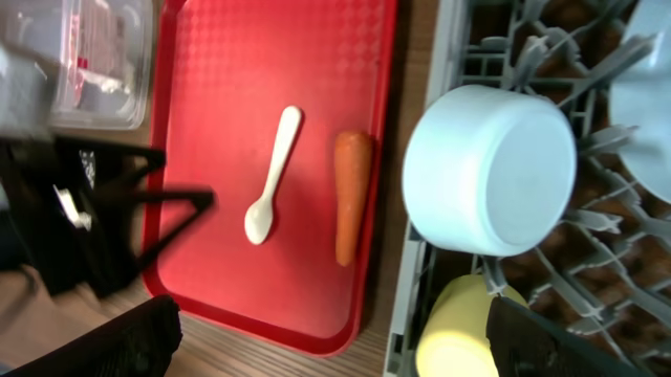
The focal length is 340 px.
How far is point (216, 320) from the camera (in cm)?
39.6
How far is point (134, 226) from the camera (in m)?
0.462
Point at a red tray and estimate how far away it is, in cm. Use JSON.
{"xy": [257, 57], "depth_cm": 38.7}
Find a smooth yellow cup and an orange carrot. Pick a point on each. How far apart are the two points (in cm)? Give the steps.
Smooth yellow cup: pixel (453, 350), depth ≈ 21.0 cm
Orange carrot: pixel (352, 140), depth ≈ 31.0 cm
Gap across the image ≈ 15.4 cm
Depth gap = 31.0 - 21.0 = 10.0 cm
Straight-line distance = √(gap across the image² + depth gap²) = √(15.4² + 10.0²) = 18.4 cm
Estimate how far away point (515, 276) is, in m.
0.291
